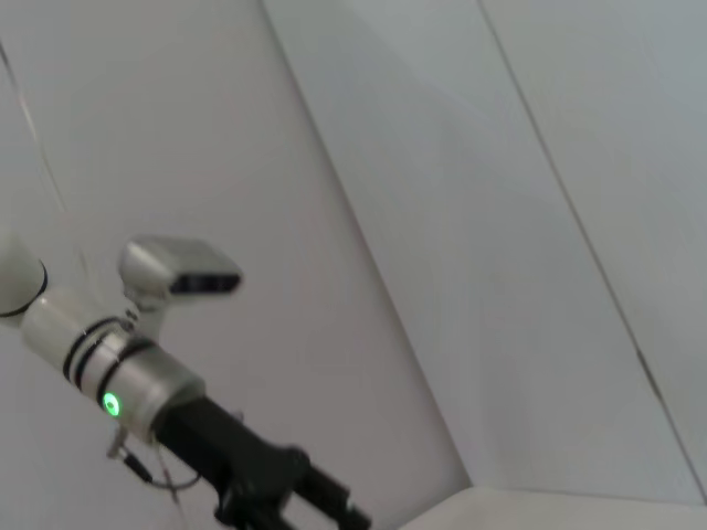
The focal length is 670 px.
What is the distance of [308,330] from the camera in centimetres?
99.9

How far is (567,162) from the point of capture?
0.67 metres

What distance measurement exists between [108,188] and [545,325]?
60.7cm

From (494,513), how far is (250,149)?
62.5cm

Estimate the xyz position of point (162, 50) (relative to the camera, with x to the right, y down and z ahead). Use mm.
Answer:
(-295, -323, 1006)

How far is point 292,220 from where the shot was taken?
103.2cm

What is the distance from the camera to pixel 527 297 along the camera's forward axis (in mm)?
779

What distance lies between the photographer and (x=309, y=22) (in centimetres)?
101.2

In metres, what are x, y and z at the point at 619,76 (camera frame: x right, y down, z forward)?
(0.227, -0.167, 0.593)

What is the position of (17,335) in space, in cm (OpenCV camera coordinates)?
(-42.5, 8.5, 83.6)

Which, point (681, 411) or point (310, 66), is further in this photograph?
point (310, 66)

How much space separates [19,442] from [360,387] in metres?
0.46

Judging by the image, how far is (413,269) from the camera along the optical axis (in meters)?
0.97

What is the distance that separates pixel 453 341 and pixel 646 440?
0.30 metres

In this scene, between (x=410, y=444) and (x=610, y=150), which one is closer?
(x=610, y=150)

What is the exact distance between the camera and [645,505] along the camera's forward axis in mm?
714

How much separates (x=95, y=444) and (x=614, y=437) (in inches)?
24.34

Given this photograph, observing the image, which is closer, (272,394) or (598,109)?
(598,109)

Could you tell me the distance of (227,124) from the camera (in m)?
1.02

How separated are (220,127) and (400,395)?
19.44 inches

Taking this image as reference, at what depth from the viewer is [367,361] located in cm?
102.3
